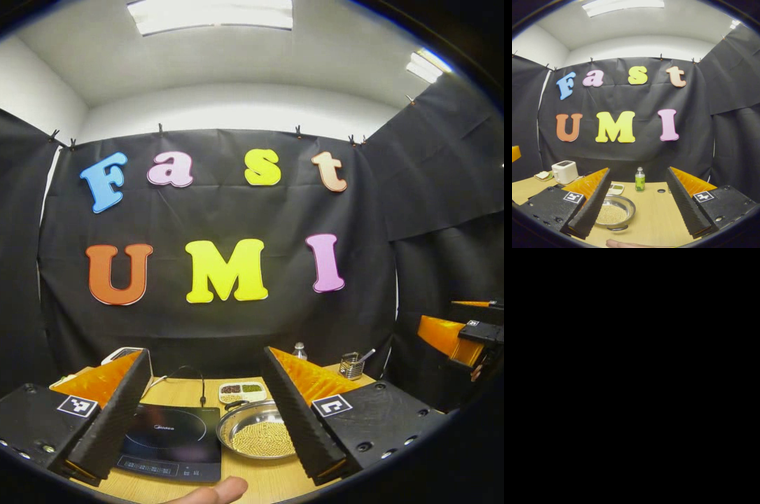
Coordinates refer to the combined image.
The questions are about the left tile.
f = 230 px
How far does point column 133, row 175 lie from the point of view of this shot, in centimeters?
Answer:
95.2cm
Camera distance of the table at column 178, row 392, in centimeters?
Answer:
60.3cm
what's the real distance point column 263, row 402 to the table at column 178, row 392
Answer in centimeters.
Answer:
35.1cm
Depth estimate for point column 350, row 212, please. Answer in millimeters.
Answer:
1047mm
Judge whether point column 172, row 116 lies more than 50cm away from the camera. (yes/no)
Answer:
Yes
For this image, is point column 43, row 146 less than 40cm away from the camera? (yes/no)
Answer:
No
